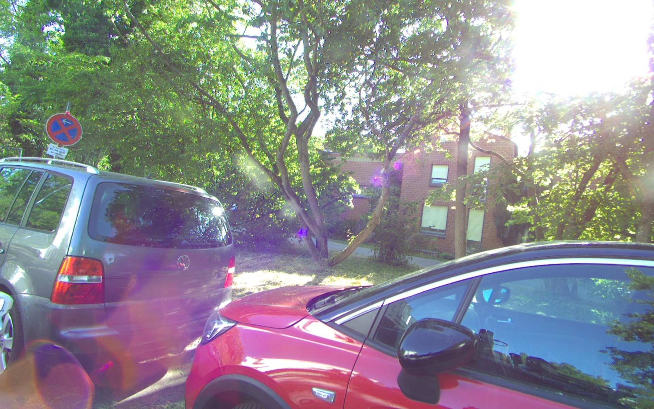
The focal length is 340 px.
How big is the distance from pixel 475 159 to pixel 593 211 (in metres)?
10.3

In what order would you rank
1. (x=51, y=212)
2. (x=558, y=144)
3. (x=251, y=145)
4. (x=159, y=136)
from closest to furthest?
(x=51, y=212)
(x=558, y=144)
(x=159, y=136)
(x=251, y=145)

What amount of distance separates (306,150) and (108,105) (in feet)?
13.6

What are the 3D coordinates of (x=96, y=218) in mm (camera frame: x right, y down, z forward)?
(-1661, 35, 2408)

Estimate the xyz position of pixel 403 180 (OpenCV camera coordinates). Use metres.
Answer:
(4.50, -1.91, 20.16)

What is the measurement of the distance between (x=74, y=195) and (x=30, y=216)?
22.4 inches

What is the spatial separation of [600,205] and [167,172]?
10.4 metres

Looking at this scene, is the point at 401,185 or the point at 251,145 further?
the point at 401,185

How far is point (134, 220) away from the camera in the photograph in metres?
2.68

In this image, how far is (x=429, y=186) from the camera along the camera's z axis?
19.3 meters

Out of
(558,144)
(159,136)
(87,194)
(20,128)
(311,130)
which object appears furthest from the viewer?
(20,128)

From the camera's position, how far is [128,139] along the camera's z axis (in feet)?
24.9

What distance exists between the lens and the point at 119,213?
8.01 ft

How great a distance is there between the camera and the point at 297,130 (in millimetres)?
8093

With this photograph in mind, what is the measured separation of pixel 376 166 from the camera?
2325 centimetres

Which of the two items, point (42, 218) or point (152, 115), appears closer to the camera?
point (42, 218)

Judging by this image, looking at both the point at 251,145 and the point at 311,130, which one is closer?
the point at 311,130

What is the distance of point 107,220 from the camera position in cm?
253

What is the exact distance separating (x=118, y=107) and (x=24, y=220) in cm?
547

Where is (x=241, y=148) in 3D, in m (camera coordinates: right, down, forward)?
(-2.33, -1.67, 9.00)

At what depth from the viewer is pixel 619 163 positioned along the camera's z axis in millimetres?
4471

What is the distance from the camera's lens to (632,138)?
12.1 ft

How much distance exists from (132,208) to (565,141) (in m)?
5.03
